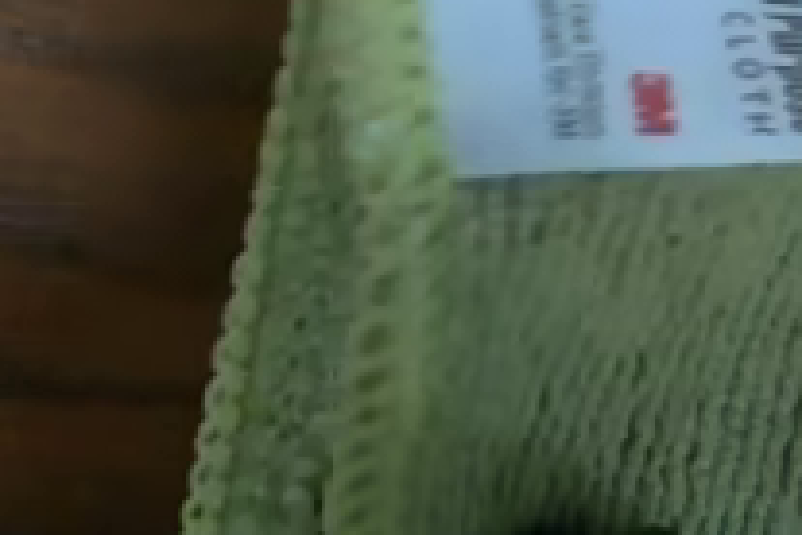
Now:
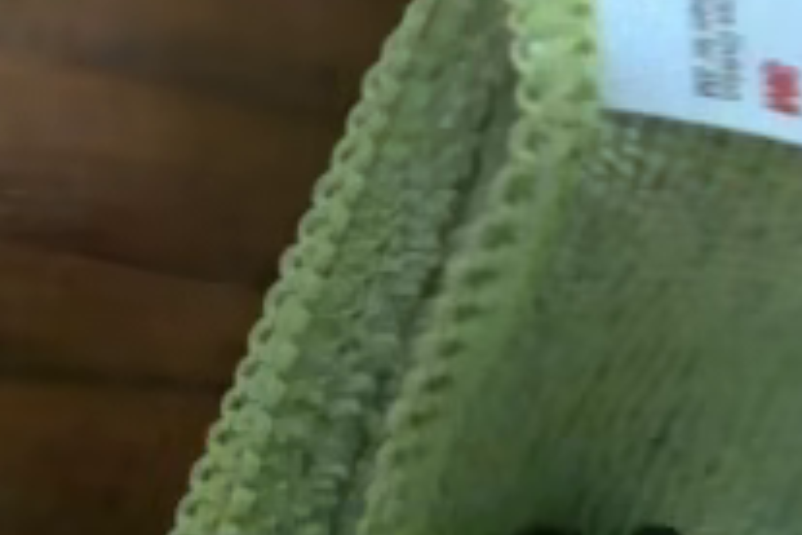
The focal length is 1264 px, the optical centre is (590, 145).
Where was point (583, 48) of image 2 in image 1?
moved
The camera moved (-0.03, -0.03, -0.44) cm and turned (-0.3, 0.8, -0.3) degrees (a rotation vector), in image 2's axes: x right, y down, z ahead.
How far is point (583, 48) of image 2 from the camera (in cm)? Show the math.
In image 1: it moved, so can't triangulate
Depth ≈ 8.7 cm
